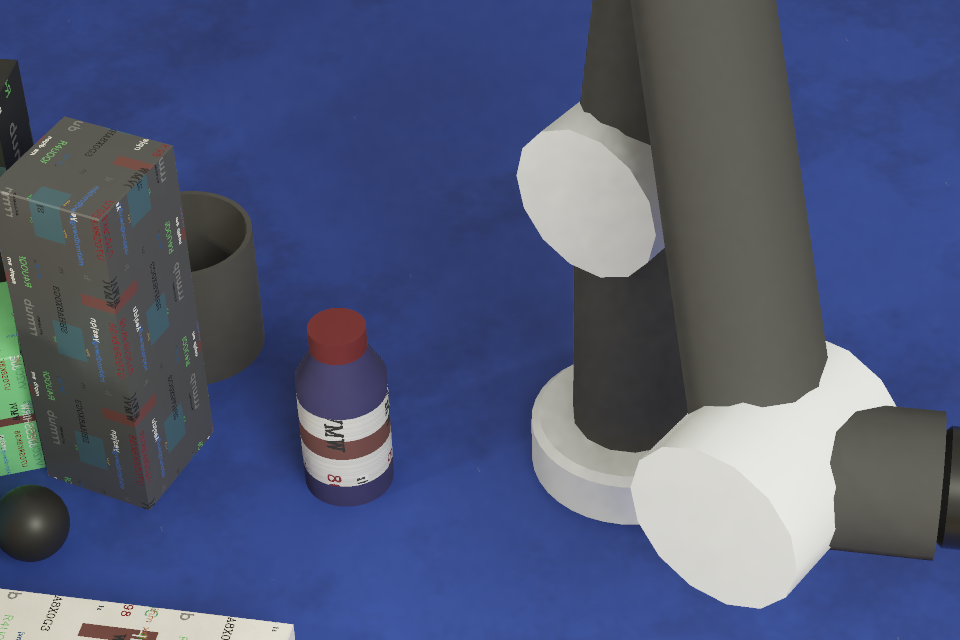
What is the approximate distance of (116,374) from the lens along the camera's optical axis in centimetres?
108.8

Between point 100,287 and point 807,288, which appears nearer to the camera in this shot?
point 807,288

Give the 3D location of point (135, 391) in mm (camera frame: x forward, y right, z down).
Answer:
(1098, -175, 36)

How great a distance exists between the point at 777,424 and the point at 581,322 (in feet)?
0.77

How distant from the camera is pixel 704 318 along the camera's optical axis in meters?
0.89

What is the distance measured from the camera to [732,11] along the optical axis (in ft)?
2.91

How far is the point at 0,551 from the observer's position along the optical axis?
3.699ft

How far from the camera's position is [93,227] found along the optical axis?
1.03m

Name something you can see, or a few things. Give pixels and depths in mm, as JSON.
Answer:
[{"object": "ball", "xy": [32, 523], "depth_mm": 1096}, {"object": "box", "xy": [105, 309], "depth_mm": 1060}]

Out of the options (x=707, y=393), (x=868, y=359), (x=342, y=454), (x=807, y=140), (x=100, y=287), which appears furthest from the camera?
(x=807, y=140)

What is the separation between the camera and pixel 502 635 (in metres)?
1.07

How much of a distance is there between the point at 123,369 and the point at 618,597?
275 millimetres

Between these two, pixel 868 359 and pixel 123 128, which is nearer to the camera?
pixel 868 359

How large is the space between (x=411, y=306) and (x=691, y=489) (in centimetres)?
42.6

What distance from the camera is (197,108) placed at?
143.5cm

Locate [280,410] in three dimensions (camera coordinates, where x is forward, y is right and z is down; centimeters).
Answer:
(120.6, -11.2, 5.1)

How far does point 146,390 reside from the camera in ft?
3.64
